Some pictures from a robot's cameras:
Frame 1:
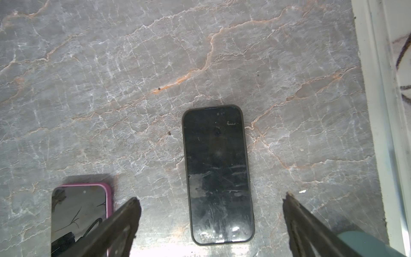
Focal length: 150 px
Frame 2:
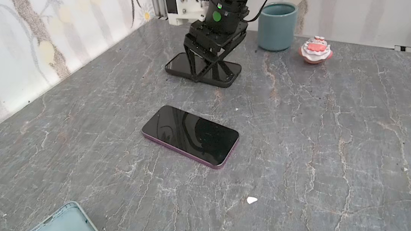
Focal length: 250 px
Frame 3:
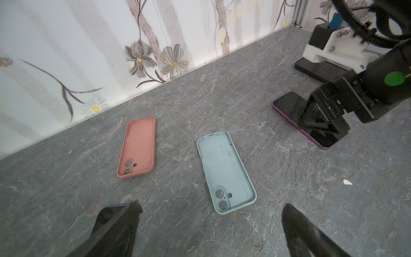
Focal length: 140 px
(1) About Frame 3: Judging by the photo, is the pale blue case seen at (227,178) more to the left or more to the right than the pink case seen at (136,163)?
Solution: right
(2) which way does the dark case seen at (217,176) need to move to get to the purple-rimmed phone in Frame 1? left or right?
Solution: left
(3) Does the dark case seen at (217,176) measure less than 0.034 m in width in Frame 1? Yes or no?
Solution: no
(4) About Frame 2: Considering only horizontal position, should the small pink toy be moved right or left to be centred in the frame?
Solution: left
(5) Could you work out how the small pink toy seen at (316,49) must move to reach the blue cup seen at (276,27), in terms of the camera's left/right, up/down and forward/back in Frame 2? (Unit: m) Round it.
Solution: left by 0.06 m, up by 0.05 m and forward by 0.04 m
